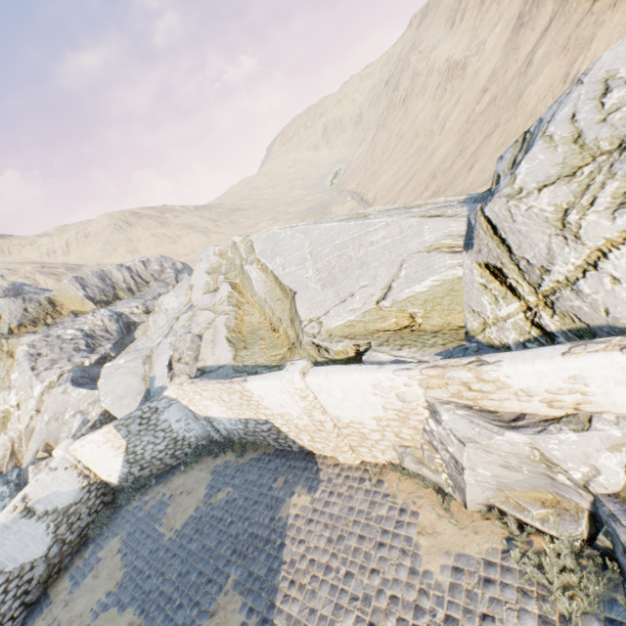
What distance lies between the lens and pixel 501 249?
20.0 ft

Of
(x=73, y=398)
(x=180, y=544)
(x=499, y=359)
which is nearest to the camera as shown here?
(x=499, y=359)

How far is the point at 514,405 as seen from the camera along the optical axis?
5020mm

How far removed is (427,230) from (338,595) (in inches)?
351

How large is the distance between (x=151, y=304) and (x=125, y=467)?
19.4 m

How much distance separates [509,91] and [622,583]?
44525 millimetres

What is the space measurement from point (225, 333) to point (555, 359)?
1246 cm

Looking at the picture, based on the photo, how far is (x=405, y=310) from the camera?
8578 mm

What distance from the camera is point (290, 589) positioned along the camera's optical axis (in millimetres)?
6664

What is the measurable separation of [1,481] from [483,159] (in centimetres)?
4391

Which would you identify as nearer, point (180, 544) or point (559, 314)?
point (559, 314)

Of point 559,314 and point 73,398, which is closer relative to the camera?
point 559,314

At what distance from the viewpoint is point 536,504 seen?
17.3 ft

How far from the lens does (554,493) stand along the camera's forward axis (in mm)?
5090

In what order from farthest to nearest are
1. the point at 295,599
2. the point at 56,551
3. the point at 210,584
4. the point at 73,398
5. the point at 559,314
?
the point at 73,398 → the point at 56,551 → the point at 210,584 → the point at 295,599 → the point at 559,314

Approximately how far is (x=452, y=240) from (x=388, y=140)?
63.7 meters

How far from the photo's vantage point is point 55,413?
1802cm

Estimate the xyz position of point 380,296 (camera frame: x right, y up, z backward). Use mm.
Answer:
(1937, 466, -9047)

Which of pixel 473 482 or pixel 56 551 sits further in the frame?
pixel 56 551

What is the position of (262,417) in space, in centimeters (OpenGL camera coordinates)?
(-158, -327, -981)

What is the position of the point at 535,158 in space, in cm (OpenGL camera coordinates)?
(428, 296, -602)

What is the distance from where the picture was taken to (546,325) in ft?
18.8

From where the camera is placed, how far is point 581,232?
483 cm
